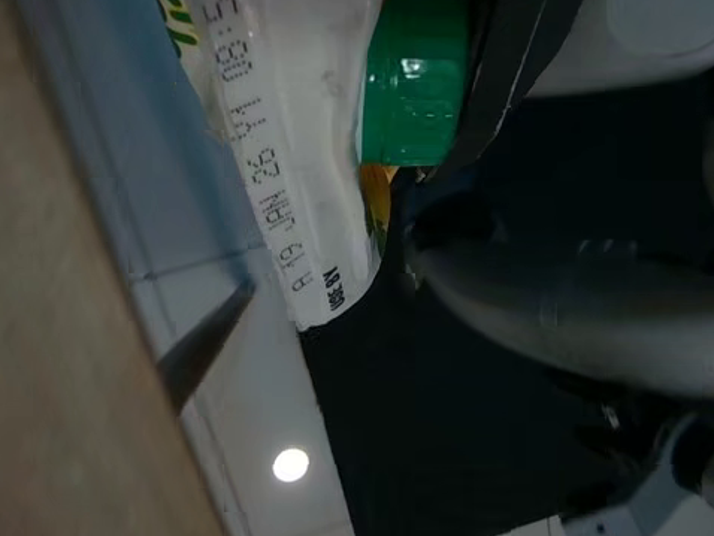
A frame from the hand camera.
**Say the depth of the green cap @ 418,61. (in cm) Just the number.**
7.1

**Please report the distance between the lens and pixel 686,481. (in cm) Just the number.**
39.2

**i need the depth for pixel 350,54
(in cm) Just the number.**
6.8

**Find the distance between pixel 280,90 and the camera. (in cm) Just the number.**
6.7

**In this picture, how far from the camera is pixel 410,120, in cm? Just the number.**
7.5

